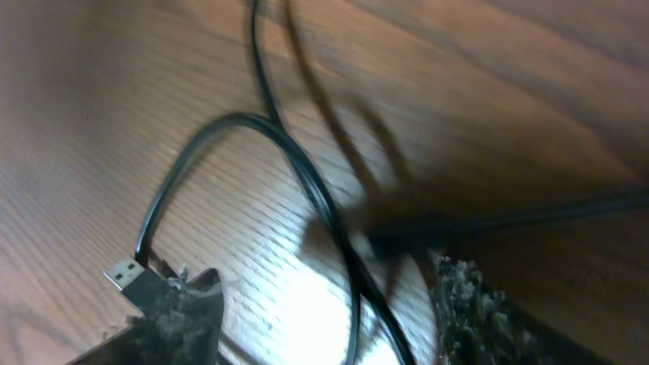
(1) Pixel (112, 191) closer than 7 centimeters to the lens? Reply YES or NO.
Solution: NO
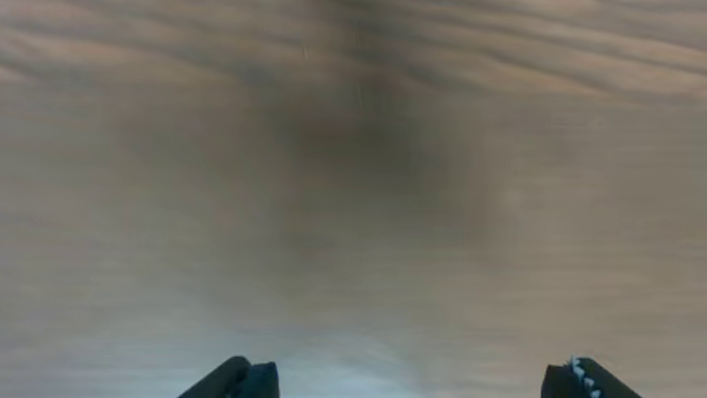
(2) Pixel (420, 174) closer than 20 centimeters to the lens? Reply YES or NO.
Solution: NO
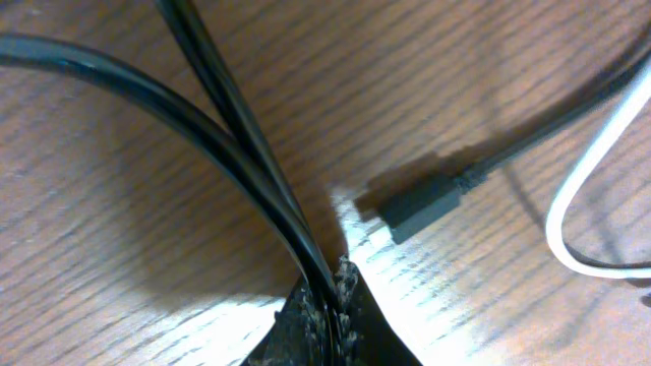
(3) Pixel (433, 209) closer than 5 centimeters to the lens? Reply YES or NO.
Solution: NO
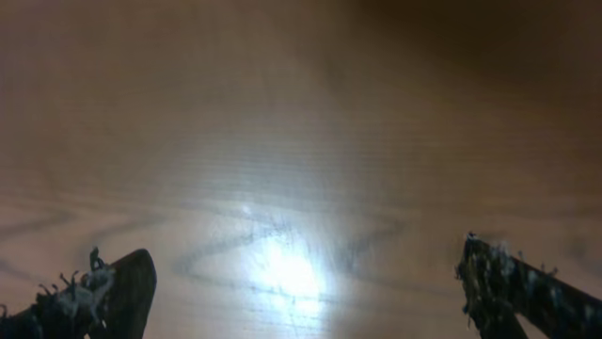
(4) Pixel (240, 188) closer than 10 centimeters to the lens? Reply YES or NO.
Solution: NO
